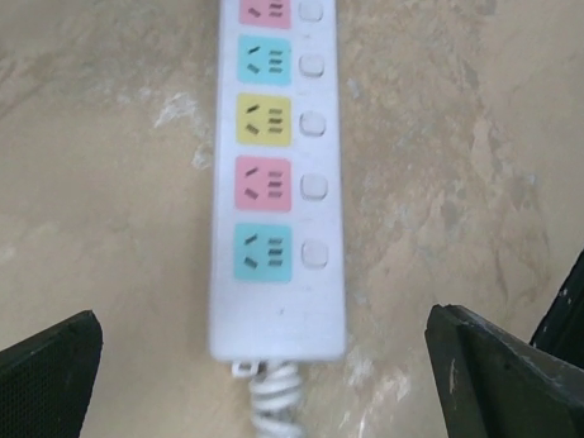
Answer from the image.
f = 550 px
Measured along the camera's axes, the move that sends the long white power strip at 276,308 to where the yellow outlet at 261,109 is comes to 1.1 centimetres left, 11.9 centimetres up and 3.1 centimetres forward.
Sliding the socket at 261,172 over to the long white power strip would move it in the image in this vertical direction: down.
